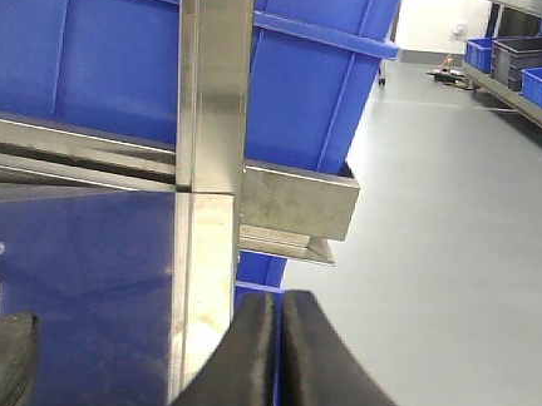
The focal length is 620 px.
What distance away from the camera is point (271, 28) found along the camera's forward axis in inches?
25.09

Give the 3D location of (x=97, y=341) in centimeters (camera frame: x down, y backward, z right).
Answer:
(8.7, -39.2, -11.0)

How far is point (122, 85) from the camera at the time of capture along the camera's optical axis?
659 mm

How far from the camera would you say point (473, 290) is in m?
2.17

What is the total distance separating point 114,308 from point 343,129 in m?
0.39

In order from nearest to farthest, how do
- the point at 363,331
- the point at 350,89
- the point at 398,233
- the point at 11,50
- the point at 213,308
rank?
the point at 213,308, the point at 11,50, the point at 350,89, the point at 363,331, the point at 398,233

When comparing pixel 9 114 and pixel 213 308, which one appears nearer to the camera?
pixel 213 308

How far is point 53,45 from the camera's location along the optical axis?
0.64 m

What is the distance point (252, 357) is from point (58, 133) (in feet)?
1.94

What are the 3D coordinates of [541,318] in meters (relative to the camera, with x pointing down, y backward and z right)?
(0.384, -2.047, 0.894)

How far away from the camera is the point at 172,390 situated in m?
0.36

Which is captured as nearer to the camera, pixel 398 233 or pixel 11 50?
pixel 11 50

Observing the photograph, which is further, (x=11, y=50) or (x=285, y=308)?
(x=11, y=50)

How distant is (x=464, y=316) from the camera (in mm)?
2023

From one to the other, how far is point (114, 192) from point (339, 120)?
276 mm

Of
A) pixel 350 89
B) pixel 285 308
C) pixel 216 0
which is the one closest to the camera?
pixel 285 308

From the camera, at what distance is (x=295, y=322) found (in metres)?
0.10

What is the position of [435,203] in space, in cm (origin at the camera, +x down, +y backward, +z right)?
(0.2, -280.5, 75.4)

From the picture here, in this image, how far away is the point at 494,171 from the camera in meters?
3.23

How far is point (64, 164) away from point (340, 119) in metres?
0.31

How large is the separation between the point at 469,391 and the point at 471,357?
0.499ft

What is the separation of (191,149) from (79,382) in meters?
0.29

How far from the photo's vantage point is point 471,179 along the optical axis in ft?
10.12
